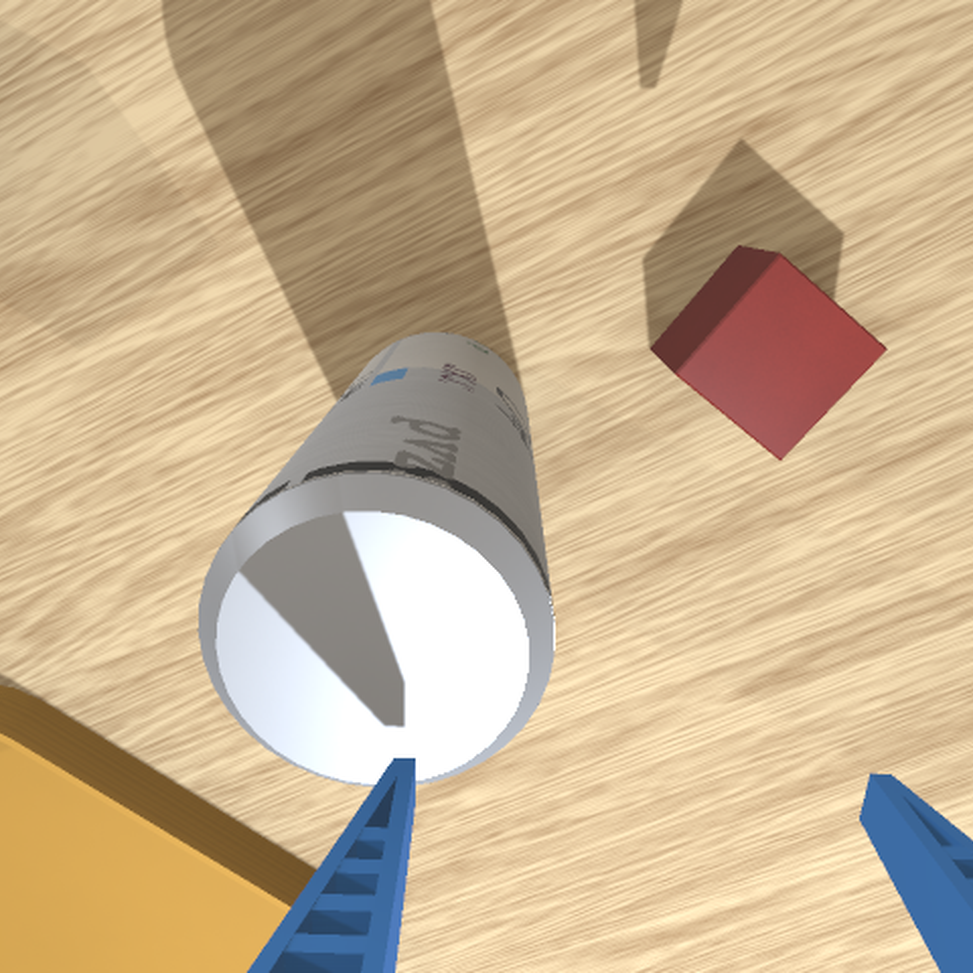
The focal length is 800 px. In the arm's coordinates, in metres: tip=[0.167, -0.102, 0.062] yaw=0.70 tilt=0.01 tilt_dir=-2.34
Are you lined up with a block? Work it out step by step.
Block: at (767, 347)
Spot straight below the gripper: (563, 468)
Error right in the image ≈ 0.044 m
Error up in the image ≈ 0.045 m
Image right, in the arm's axes = (cos(yaw), sin(yaw)) = (cos(0.70), sin(0.70)) = (0.765, 0.644)
Image up, in the arm's axes = (-sin(yaw), cos(yaw)) = (-0.644, 0.765)
Move = error right × image right + error up × image up = 0.044 × (0.765, 0.644) + 0.045 × (-0.644, 0.765) = (0.005, 0.063) m
Target = tip + move = (0.167, -0.102) + (0.005, 0.063) = (0.172, -0.039) m
Length of the move = √(0.005² + 0.063²) = 0.063 m
Lined up (within 0.02 m)? 0.063 ≥ 0.02, so no
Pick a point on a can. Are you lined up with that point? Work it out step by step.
Can: at (392, 576)
Spot straight below the gripper: (563, 468)
Error right in the image ≈ -0.035 m
Error up in the image ≈ 0.027 m (measured parallel to the ground, though from here the point appears below the landing spot)
Image right, in the arm's axes = (cos(yaw), sin(yaw)) = (cos(0.70), sin(0.70)) = (0.765, 0.644)
Image up, in the arm's axes = (-sin(yaw), cos(yaw)) = (-0.644, 0.765)
Move = error right × image right + error up × image up = -0.035 × (0.765, 0.644) + 0.027 × (-0.644, 0.765) = (-0.044, -0.002) m
Target = tip + move = (0.167, -0.102) + (-0.044, -0.002) = (0.123, -0.104) m
Length of the move = √((-0.044)² + (-0.002)²) = 0.044 m
Lined up (within 0.02 m)? 0.044 ≥ 0.02, so no
